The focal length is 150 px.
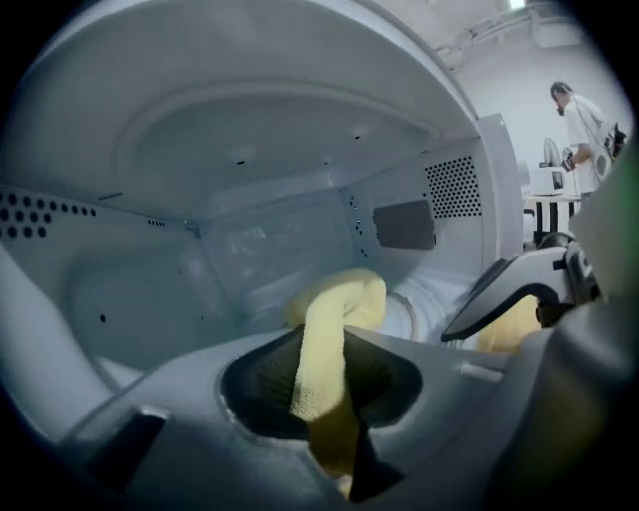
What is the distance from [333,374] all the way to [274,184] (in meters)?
0.224

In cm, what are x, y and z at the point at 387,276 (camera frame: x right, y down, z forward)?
(11.8, 4.2, 24.8)

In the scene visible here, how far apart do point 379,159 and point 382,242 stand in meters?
0.137

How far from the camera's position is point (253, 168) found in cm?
14.3

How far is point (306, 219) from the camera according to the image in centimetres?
28.6

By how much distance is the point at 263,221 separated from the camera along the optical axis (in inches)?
9.91

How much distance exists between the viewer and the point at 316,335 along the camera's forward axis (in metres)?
0.081

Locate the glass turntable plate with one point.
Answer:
[411, 311]

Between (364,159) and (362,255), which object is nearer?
(364,159)

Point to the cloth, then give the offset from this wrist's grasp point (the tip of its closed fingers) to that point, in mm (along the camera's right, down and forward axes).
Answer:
(334, 309), offset (2, -16, -16)

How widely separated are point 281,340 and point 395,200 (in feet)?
0.743

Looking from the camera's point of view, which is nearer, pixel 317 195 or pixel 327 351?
pixel 327 351

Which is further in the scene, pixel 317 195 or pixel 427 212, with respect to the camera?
pixel 317 195

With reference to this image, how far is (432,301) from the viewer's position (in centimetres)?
15.3

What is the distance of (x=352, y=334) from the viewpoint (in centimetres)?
7.6

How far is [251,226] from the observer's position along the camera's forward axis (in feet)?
0.799

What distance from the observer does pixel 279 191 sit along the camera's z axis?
0.716ft

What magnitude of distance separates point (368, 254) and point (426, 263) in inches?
4.74

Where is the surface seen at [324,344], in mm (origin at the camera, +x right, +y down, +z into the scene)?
(3, 52, 78)
